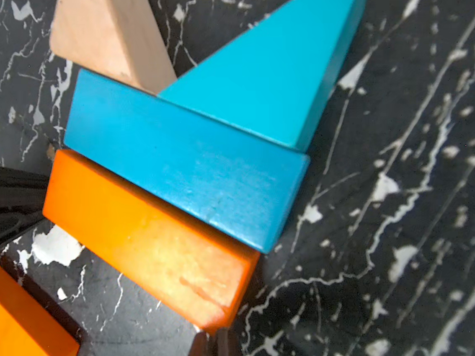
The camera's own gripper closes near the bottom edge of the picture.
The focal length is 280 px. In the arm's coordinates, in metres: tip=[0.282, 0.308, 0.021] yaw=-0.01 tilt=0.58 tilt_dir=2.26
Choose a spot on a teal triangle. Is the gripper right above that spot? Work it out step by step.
Teal triangle: pixel (263, 86)
Where the gripper would land: (229, 329)
Gap right in the image: about 0.019 m
Gap up in the image: about 0.073 m
Image right, in the arm's axes = (cos(yaw), sin(yaw)) = (cos(-0.01), sin(-0.01)) = (1.000, -0.010)
Image up, in the arm's axes = (-sin(yaw), cos(yaw)) = (0.010, 1.000)
Move = gap right * image right + gap up * image up = 0.019 * (1.000, -0.010) + 0.073 * (0.010, 1.000) = (0.020, 0.073) m
Goal = tip + move = (0.282, 0.308) + (0.020, 0.073) = (0.302, 0.381) m
Distance to move = sqrt(0.020^2 + 0.073^2) = 0.076 m
Lined up (within 0.02 m)? 0.076 >= 0.02, so no
